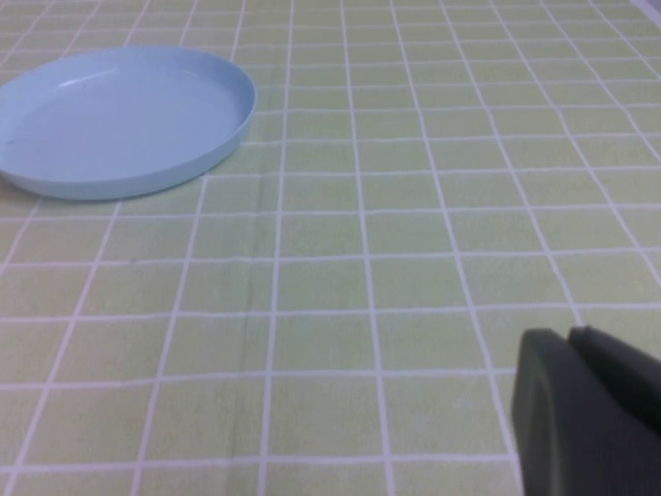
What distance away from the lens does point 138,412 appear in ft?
0.88

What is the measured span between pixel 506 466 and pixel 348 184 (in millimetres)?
202

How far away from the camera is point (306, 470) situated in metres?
0.24

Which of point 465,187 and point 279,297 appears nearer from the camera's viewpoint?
point 279,297

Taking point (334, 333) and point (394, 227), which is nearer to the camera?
point (334, 333)

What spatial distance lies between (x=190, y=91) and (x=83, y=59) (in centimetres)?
9.2

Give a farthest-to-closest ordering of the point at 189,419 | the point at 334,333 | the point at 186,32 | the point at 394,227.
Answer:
the point at 186,32 > the point at 394,227 > the point at 334,333 > the point at 189,419

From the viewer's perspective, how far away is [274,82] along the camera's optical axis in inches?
19.74

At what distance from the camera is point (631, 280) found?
32.1cm

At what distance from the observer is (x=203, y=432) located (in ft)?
0.85

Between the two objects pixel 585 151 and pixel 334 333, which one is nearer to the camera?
pixel 334 333

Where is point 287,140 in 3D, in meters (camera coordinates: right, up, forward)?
(-0.028, 0.084, 0.433)

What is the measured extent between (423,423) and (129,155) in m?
0.27

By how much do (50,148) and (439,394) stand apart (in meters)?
0.31

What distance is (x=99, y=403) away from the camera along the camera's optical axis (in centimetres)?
27.1

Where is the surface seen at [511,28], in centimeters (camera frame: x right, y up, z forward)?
(16.5, 21.1, 57.0)

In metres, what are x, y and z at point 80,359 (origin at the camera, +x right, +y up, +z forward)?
(-0.114, -0.045, 0.290)

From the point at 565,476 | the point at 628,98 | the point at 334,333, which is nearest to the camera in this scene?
the point at 565,476

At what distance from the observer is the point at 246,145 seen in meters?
0.43

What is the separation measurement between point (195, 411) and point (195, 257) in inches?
3.99

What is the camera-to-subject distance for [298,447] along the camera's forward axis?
0.25m

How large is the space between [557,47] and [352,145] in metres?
0.23

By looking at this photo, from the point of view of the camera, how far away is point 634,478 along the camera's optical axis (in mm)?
64
